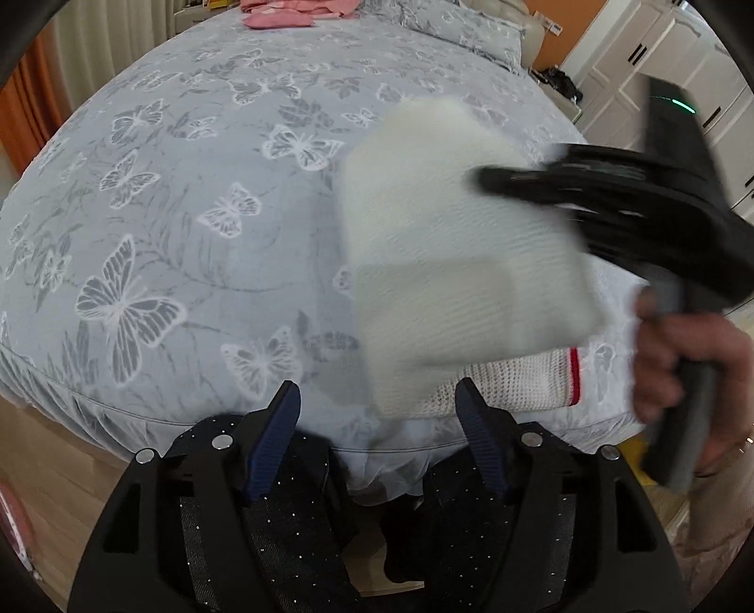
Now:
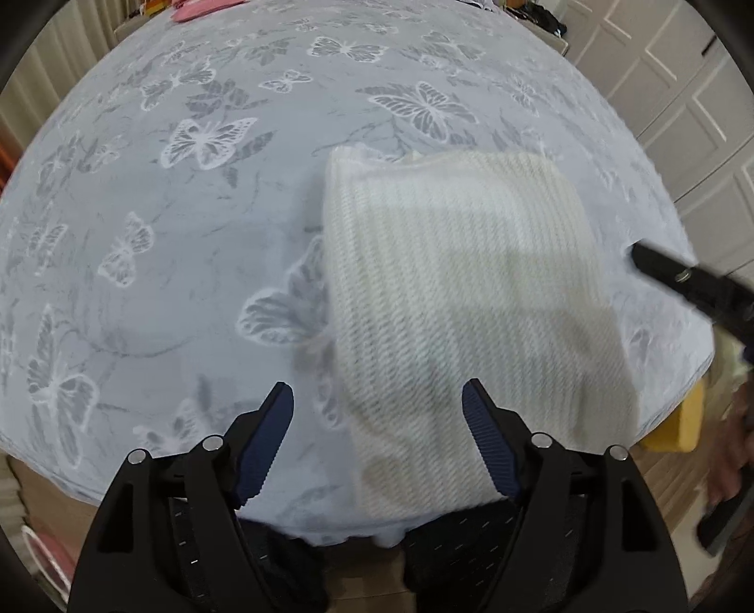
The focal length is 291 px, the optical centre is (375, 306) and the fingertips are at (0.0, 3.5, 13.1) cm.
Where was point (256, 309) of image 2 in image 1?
[348, 274]
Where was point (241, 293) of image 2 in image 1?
[337, 261]
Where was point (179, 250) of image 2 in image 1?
[286, 222]
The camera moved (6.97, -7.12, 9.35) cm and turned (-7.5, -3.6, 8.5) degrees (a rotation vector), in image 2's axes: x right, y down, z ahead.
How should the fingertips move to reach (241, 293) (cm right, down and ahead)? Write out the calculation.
Match in image 1: (337, 261)
Lens distortion: too large to triangulate
Depth by eye ≈ 20.2 cm
Right of the camera ≈ -10.1 cm
Down from the camera ≈ -0.9 cm
From the fingertips = (right, down, depth) - fingertips = (-10.1, -0.9, 20.2) - (0.0, 3.5, 13.1) = (-10.1, -4.4, 7.1) cm
Would closing now pinch that exact spot? no
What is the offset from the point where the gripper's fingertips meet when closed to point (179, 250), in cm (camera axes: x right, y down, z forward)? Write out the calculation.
Match in image 1: (286, 222)
Lens distortion: too large to triangulate
Depth by eye ≈ 20.3 cm
Right of the camera ≈ -16.7 cm
Down from the camera ≈ -4.7 cm
From the fingertips = (right, down, depth) - fingertips = (-16.7, -4.7, 20.3) - (0.0, 3.5, 13.1) = (-16.7, -8.2, 7.2) cm
Would closing now pinch that exact spot? no
